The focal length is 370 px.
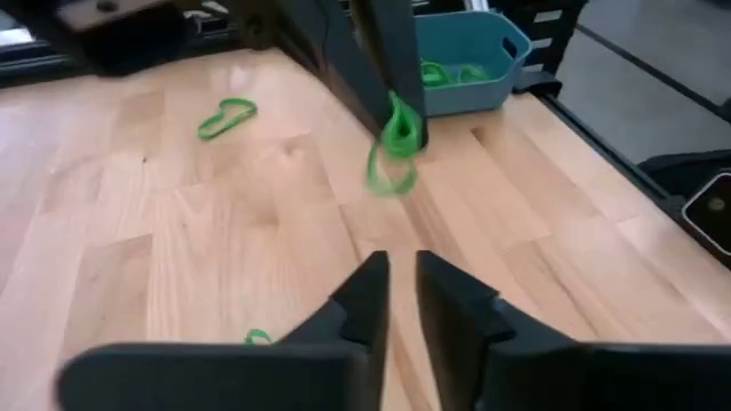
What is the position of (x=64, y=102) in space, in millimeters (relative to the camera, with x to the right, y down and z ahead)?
(-334, -118, 402)

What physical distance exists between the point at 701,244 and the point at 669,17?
3006 millimetres

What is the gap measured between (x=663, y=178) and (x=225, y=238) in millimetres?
733

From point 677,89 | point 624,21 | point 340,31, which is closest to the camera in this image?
point 340,31

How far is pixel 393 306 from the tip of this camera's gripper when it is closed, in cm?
13.0

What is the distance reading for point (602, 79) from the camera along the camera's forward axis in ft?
6.258

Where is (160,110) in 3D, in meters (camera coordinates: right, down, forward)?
(-0.219, -0.104, 0.386)

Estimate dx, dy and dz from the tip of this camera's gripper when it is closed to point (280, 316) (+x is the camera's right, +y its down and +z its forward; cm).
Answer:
(-6.5, 4.8, 12.0)

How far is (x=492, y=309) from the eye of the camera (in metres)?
0.069

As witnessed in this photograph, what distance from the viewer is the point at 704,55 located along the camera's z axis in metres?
2.042

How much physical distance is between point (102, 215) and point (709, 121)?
2252 millimetres

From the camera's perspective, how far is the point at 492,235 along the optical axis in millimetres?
267

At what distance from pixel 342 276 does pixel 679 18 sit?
3177mm

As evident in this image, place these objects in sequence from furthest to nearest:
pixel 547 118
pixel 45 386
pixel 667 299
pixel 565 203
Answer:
pixel 547 118 → pixel 565 203 → pixel 667 299 → pixel 45 386

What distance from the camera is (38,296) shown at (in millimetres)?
243

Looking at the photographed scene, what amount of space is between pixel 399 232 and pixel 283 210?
91mm

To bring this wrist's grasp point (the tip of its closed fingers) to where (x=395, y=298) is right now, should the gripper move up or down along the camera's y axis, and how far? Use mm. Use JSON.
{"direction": "down", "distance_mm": 38}

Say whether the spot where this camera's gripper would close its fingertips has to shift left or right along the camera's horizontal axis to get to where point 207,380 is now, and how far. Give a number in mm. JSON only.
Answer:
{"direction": "left", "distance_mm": 26}

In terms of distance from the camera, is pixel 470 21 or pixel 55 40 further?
pixel 470 21

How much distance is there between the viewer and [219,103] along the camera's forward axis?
0.391m

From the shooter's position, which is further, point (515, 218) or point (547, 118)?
point (547, 118)

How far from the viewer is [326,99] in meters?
0.389

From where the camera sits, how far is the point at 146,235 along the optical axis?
0.902 ft

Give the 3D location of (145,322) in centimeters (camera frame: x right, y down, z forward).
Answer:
(-13.9, 7.1, 22.9)

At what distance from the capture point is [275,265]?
0.255 meters

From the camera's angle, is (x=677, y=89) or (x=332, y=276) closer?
(x=332, y=276)

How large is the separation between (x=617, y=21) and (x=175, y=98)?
2897 millimetres
